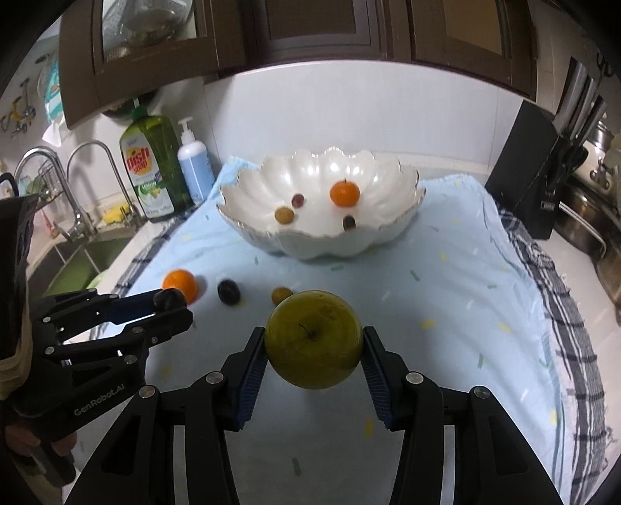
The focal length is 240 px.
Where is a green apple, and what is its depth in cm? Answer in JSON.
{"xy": [313, 344], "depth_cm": 9.5}
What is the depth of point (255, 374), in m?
0.088
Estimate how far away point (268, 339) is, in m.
0.102
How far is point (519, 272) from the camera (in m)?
0.228
